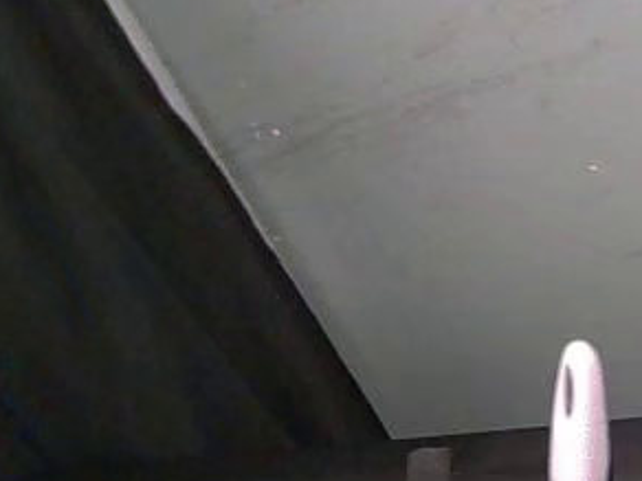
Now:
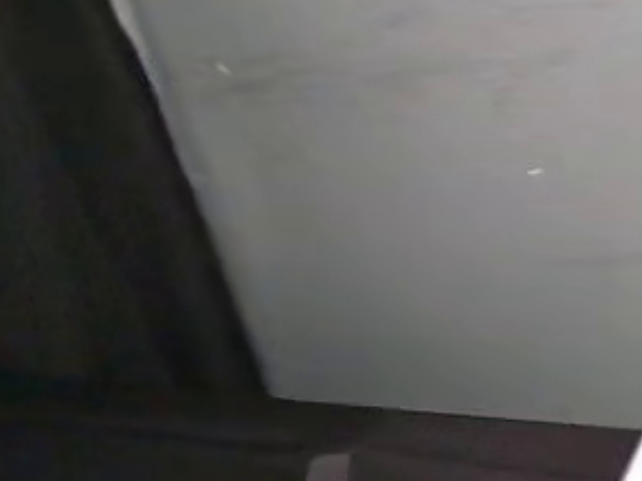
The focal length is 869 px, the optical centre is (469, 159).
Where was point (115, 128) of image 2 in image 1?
[187, 209]
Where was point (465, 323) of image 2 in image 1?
[558, 332]
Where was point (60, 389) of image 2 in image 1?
[178, 468]
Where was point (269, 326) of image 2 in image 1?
[372, 370]
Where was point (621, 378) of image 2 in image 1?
out of view
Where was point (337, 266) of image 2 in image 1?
[423, 300]
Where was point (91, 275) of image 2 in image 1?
[194, 353]
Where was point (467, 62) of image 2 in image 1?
[502, 75]
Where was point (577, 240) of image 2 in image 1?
out of view
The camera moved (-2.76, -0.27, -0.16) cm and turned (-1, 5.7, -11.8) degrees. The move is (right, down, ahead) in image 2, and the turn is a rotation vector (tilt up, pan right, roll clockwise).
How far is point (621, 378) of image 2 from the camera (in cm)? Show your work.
Match in image 1: out of view, so can't triangulate
Estimated depth ≈ 81.3 cm
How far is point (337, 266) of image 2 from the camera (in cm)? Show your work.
Match in image 1: (423, 300)
Lens distortion: small
With the camera's turn undone = (423, 300) rotated by (1, -5.7, 11.8) degrees = (310, 265)
Disparity in x = 310 - 337 = -27 px
Pixels from centre = 310 - 469 = -159 px
Depth = (focal length × move right - pixels from centre × move ahead) / disparity = (869 × (-2.76) - (-159) × (-0.16)) / (-27) = (-2398.44 - 25.44) / (-27) = -2423.88 / (-27) = 89.8 cm
